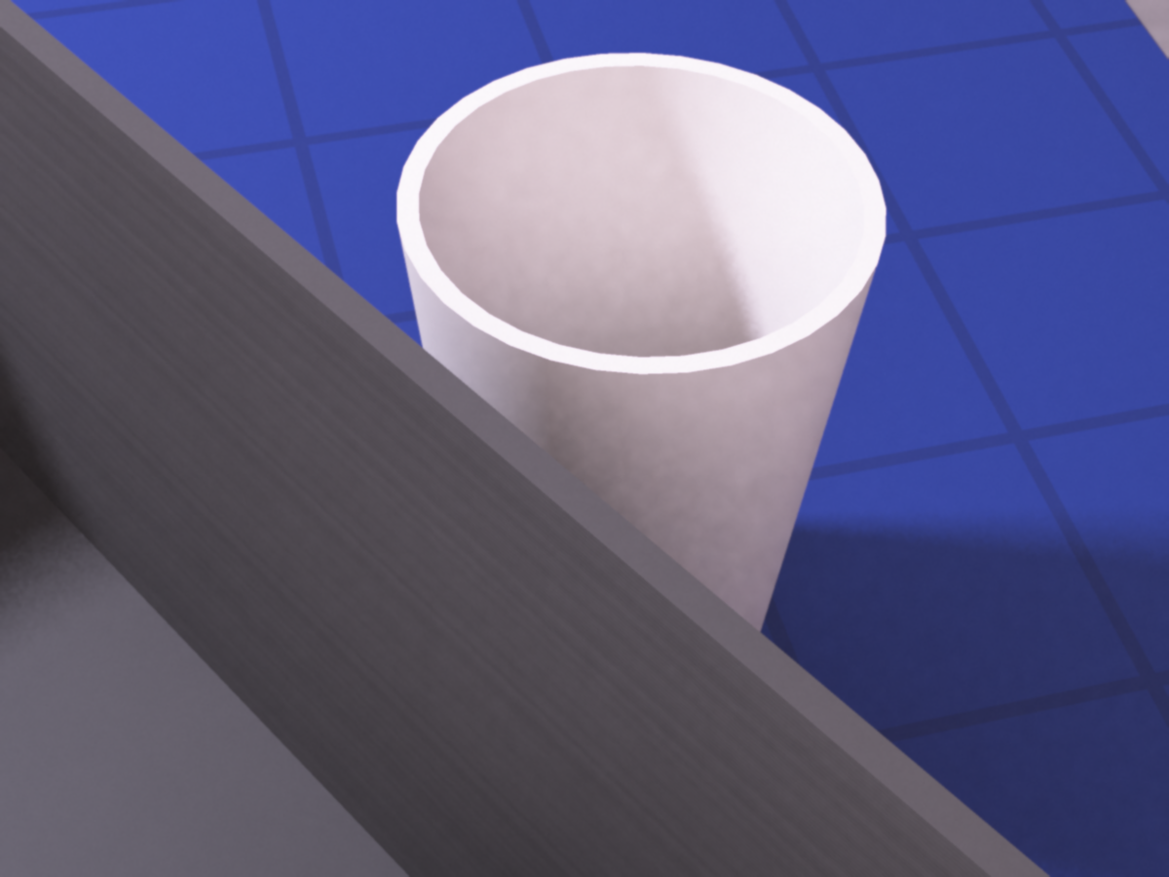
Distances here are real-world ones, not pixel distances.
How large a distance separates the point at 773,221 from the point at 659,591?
12.1 centimetres

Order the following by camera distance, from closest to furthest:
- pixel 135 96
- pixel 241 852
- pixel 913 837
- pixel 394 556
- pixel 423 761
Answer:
1. pixel 913 837
2. pixel 394 556
3. pixel 423 761
4. pixel 241 852
5. pixel 135 96

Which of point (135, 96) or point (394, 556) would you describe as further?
point (135, 96)

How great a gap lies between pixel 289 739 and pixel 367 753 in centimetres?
3.0

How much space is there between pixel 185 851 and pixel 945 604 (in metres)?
0.139

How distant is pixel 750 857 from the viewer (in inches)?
9.26

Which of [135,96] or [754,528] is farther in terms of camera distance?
[135,96]

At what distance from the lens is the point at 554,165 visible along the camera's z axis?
1.085ft

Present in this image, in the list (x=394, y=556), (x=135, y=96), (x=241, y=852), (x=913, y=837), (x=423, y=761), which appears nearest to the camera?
(x=913, y=837)

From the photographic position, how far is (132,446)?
1.087 feet

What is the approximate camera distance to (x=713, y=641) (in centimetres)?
21.7

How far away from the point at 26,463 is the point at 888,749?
0.221m

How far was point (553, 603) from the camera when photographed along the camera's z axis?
24.2 centimetres

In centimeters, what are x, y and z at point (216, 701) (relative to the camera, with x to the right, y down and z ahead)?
(-6.2, 4.4, 35.3)

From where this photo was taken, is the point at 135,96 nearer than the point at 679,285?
No

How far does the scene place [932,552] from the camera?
0.383 meters

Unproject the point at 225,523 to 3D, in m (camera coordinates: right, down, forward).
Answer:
(-0.054, 0.013, 0.316)

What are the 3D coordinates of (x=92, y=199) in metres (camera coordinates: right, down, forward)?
(-0.068, -0.033, 0.292)

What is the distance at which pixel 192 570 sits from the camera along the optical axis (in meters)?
0.339

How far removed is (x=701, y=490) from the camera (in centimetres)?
30.0

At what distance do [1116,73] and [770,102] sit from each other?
0.192 m

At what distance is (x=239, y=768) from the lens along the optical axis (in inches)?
13.54

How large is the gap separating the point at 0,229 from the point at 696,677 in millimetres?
158
